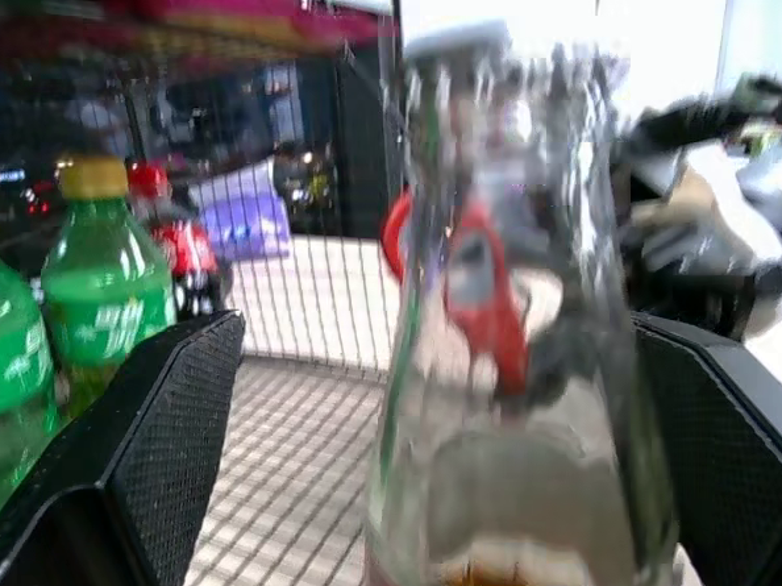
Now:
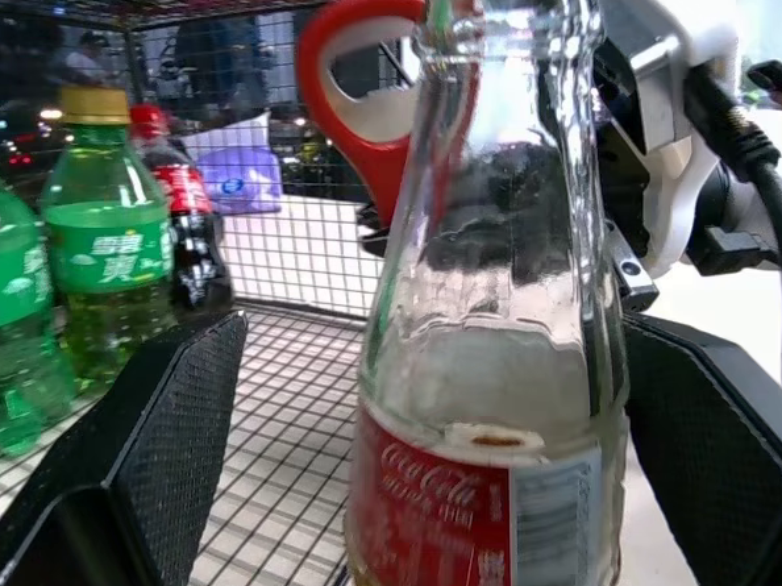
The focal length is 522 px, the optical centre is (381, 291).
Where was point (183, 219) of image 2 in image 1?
[188, 279]
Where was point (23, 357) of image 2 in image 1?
[24, 437]
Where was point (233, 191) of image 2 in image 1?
[239, 239]
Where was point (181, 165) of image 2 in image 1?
[185, 222]
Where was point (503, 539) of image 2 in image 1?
out of view
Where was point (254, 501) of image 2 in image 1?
out of view
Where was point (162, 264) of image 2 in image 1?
hidden
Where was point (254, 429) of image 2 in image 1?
[266, 504]
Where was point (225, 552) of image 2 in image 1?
out of view
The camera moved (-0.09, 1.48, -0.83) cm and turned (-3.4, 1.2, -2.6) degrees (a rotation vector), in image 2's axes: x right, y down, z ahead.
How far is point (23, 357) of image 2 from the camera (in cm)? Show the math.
In image 1: (24, 437)
Lens distortion: too large to triangulate
Depth ≈ 22.9 cm
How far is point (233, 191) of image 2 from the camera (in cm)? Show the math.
In image 1: (239, 239)
Lens distortion: small
Without the rotation = (239, 239) rotated by (3.4, -1.2, 2.6) degrees = (229, 200)
Shift in y = 200 - 191 = 9 px, too small to triangulate
Depth ≈ 67.3 cm
